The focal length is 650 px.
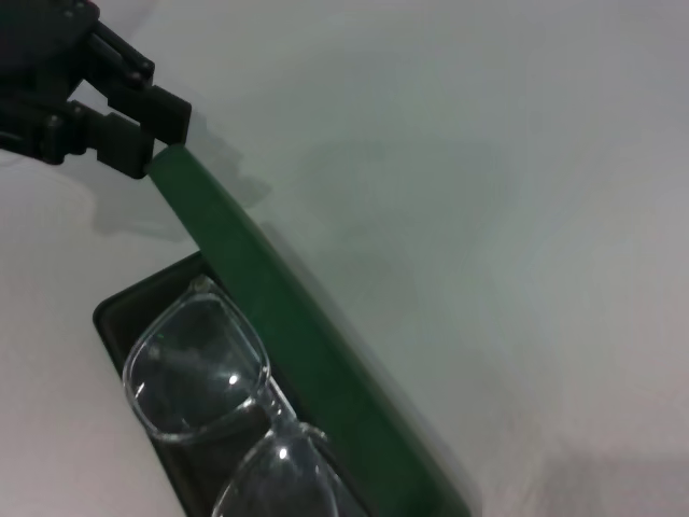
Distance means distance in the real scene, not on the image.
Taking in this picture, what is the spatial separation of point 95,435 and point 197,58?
209 mm

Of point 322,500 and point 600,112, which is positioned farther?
point 600,112

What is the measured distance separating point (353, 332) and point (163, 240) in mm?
96

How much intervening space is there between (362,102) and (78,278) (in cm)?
15.7

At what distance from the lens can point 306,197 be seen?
29.4 cm

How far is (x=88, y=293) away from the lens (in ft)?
0.887

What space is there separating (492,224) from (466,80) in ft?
0.307

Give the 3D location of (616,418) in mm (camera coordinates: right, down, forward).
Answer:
(92, 55, 229)

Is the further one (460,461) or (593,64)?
(593,64)

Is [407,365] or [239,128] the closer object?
[407,365]

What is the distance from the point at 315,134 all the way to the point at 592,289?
146 mm

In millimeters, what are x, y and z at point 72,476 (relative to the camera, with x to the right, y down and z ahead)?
(-96, 75, 227)

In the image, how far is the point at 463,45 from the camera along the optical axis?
0.350 metres

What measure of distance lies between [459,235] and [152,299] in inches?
5.13

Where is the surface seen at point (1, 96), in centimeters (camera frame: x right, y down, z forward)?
(-10.6, -5.0, 19.9)

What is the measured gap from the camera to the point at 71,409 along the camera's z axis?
24.1cm

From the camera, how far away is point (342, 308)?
25.9 cm

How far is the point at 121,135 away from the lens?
0.213 meters

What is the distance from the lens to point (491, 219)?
282 millimetres

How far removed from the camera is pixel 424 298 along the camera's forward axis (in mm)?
260

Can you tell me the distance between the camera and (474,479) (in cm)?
21.9
